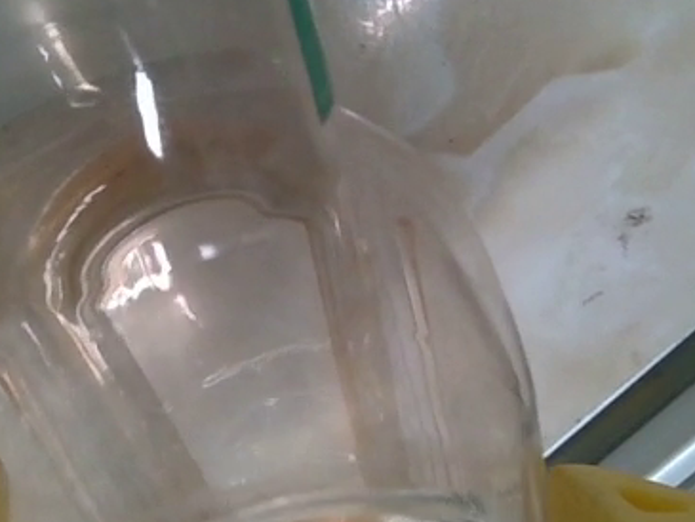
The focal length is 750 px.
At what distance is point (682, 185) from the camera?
12.9 cm

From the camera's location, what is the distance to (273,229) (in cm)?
10.4

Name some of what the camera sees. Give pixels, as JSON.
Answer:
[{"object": "clear green-labelled bottle", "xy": [223, 292]}]

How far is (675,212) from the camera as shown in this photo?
0.131 m

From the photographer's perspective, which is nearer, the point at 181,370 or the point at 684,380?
the point at 181,370

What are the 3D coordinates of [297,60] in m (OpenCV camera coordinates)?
(-0.007, -0.026, 0.096)

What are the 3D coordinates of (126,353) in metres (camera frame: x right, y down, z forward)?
(-0.031, 0.013, 0.102)

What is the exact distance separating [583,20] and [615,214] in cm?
3.5

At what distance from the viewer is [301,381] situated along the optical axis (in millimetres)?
113

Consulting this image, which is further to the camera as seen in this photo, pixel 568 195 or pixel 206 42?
pixel 568 195

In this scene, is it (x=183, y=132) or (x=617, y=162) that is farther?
(x=617, y=162)

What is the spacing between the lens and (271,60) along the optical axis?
9.5cm

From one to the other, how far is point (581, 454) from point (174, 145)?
0.112 metres

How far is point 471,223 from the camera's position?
0.120 m

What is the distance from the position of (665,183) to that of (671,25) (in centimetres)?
2.7

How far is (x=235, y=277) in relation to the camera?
104mm

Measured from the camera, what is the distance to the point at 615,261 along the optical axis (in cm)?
13.4
